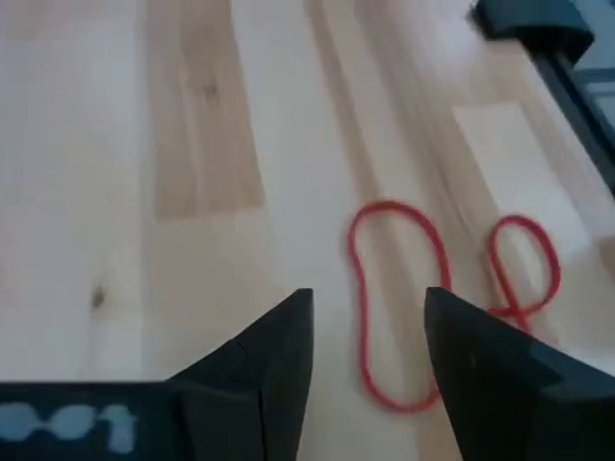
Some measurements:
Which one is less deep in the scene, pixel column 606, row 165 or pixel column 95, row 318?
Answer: pixel column 95, row 318
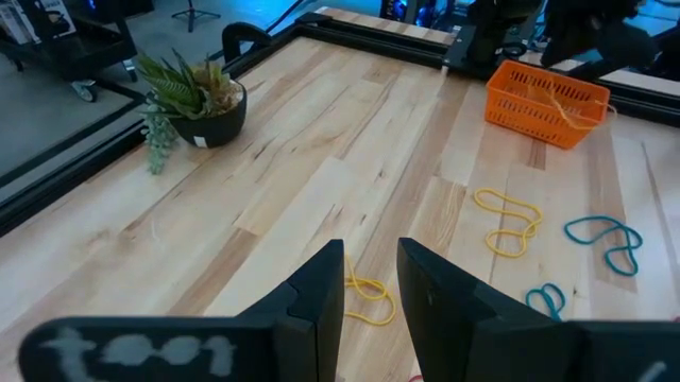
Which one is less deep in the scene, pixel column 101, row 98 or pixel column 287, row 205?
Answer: pixel column 287, row 205
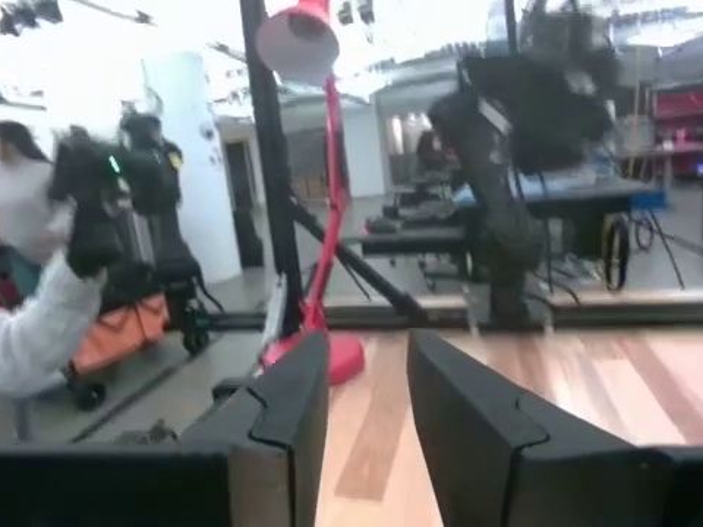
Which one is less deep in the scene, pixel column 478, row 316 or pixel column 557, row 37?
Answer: pixel column 557, row 37
